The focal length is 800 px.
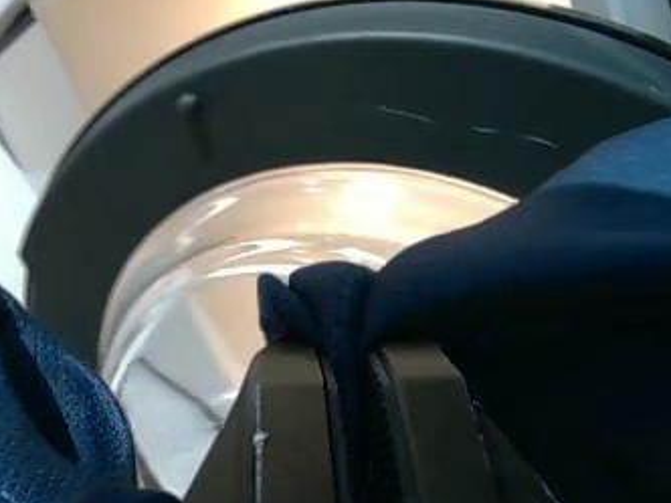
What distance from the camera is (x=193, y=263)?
311 millimetres

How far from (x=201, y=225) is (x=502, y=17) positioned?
134 mm

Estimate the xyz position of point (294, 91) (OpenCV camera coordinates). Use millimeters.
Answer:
(-15, -57, 286)

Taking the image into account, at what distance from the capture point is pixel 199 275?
0.306 meters

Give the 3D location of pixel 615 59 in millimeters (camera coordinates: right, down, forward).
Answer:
(89, -61, 263)

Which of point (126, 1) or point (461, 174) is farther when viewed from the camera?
point (126, 1)

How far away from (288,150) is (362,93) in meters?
0.036

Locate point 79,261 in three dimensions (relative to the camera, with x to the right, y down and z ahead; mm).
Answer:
(-115, 5, 348)

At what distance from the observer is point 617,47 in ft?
0.874

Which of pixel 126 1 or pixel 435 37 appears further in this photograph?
pixel 126 1

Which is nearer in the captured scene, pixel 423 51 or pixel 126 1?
pixel 423 51

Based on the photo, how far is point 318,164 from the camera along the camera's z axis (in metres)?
0.295

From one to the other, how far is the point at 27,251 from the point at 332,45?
178 millimetres

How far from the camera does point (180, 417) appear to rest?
33.7 centimetres

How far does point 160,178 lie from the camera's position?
1.041ft

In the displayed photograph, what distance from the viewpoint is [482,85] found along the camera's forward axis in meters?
0.269

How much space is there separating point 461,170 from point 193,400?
147 millimetres

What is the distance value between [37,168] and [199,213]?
1.166m

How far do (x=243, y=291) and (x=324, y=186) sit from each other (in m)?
0.050

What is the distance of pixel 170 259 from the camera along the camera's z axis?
0.319 meters

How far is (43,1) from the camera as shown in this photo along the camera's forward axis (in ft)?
2.702
